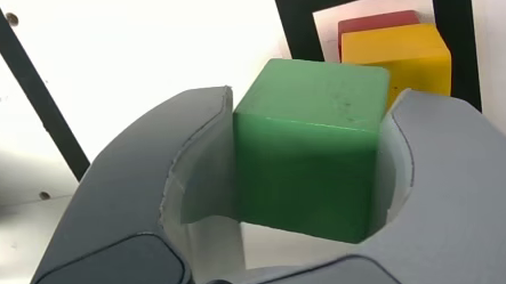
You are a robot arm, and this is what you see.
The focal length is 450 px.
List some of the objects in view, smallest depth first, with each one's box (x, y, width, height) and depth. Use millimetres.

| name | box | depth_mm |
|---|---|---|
| yellow cube | [342, 24, 109, 83] | 171 |
| red cube | [338, 10, 82, 52] | 230 |

